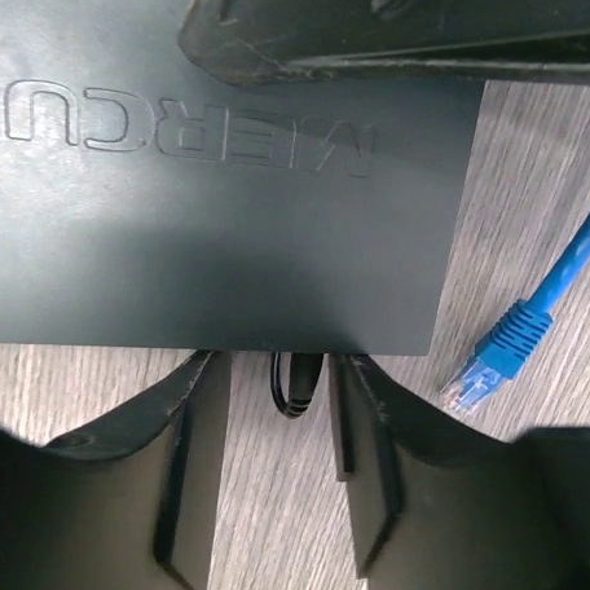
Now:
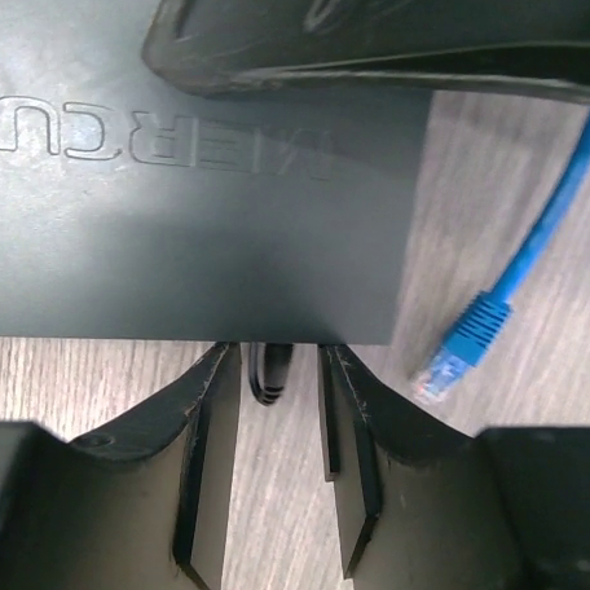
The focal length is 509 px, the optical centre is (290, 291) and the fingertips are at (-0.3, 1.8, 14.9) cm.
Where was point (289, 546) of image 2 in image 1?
[306, 564]
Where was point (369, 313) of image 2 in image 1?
[403, 321]
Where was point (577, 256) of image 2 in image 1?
out of view
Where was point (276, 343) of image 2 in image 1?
[303, 352]
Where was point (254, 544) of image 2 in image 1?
[269, 561]
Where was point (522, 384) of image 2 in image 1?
[555, 397]
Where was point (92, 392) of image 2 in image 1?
[104, 401]
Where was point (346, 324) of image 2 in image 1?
[376, 333]
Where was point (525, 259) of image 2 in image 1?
[570, 266]
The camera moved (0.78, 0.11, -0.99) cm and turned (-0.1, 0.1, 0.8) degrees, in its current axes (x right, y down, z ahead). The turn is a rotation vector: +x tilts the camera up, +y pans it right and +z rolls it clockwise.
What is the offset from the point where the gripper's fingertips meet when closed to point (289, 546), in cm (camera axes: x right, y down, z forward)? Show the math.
Same point in image 1: (306, 564)
Lens distortion: small
Without the rotation = (306, 564) rotated by (0.1, -0.1, -0.8) degrees = (309, 563)
Shift in x = 309 - 289 = 20 px
Pixels from centre = 309 - 290 = 19 px
Depth = (focal length × move right - pixels from centre × move ahead) / shift = (509 × 0.78 - 19 × (-0.99)) / 20 = (397.02 - (-18.81)) / 20 = 415.83 / 20 = 20.8 cm
Right of the camera = (x - centre x) × depth / focal length = (289 - 290) × 20.8 / 509 = 0.0 cm
Down from the camera = (y - centre y) × depth / focal length = (546 - 291) × 20.8 / 509 = 10.4 cm
From the fingertips = (right, down, depth) - fingertips = (0.0, 10.4, 20.8) - (-0.3, 1.8, 14.9) = (0.3, 8.6, 5.9) cm
If I closed now, would that point be between the fingertips? no
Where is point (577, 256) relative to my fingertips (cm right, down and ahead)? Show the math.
Same point in image 1: out of view, so can't triangulate
Estimated depth ≈ 17.7 cm
Right of the camera = (x - centre x) × depth / focal length = (577 - 290) × 17.7 / 509 = 10.0 cm
Down from the camera = (y - centre y) × depth / focal length = (256 - 291) × 17.7 / 509 = -1.2 cm
From the fingertips = (right, down, depth) - fingertips = (10.0, -1.2, 17.7) - (-0.3, 1.8, 14.9) = (10.3, -3.0, 2.8) cm
If I closed now, would that point be between the fingertips? no
